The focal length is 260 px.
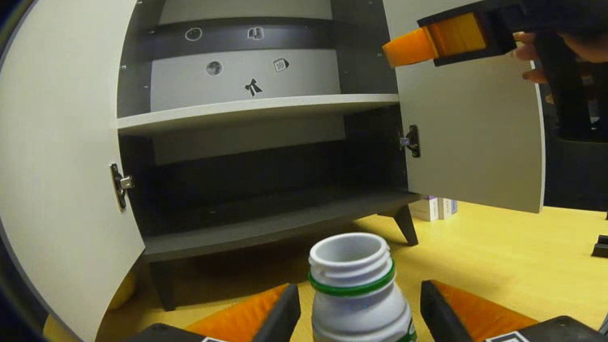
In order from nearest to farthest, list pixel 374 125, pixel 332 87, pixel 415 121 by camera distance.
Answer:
pixel 415 121 → pixel 374 125 → pixel 332 87

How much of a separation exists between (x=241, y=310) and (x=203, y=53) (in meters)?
0.60

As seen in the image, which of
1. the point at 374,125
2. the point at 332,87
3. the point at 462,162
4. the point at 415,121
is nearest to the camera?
the point at 462,162

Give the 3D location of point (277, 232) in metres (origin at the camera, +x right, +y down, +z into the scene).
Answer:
(-0.037, 0.093, 0.338)

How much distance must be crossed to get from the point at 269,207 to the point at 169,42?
1.643 ft

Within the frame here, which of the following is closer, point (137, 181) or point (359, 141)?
point (137, 181)

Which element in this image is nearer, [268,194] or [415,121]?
[415,121]

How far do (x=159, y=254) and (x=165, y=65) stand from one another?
0.47 m

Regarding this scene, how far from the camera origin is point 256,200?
1.755 feet

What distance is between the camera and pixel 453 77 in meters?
0.28

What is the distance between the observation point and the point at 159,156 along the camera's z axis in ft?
1.74

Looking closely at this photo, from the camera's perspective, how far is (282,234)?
0.34 metres

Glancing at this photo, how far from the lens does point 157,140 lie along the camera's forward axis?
0.53 metres

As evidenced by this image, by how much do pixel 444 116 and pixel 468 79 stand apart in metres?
0.07

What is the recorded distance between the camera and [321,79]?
24.73 inches

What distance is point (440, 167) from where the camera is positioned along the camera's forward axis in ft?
1.11

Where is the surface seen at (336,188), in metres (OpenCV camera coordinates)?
(0.070, 0.043, 0.550)

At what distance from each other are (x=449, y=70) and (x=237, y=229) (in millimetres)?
389

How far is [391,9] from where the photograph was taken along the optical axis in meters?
0.37

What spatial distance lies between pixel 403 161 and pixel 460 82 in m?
0.20

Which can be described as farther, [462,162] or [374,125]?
[374,125]

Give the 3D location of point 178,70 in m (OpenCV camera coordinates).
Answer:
(-0.306, -0.259, 0.515)

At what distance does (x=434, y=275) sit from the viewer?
1.093ft
